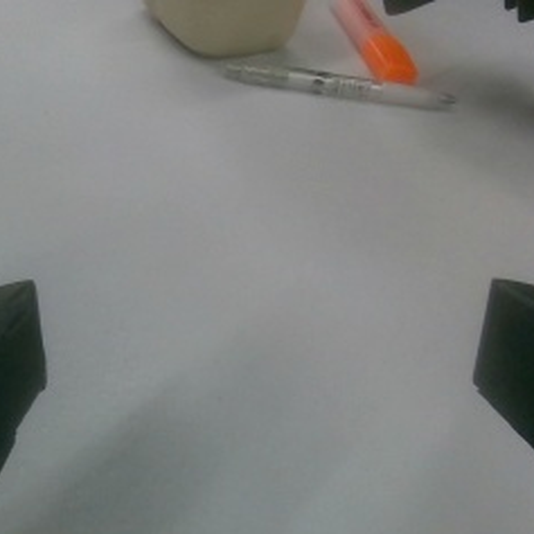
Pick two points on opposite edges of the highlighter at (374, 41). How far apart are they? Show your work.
Real span ~ 2.4 cm
Opposite edges: (358, 53), (388, 33)
Span in pixels = sqrt((388 - 358)**2 + (53 - 33)**2) = 36 px
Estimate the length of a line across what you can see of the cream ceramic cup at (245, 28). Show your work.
Real span ~ 7.8 cm
Opposite edges: (165, 28), (294, 28)
Span in pixels = 294 - 165 = 129 px
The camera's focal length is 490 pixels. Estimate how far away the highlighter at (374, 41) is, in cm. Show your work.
Distance from the camera = focal length * real span / span in pixels = 490 * 2.4 / 36 = 32.7 cm
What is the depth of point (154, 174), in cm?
21.2
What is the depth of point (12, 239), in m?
0.17
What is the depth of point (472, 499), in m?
0.14
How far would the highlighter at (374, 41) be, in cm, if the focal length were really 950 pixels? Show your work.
Distance from the camera = focal length * real span / span in pixels = 950 * 2.4 / 36 = 63.3 cm
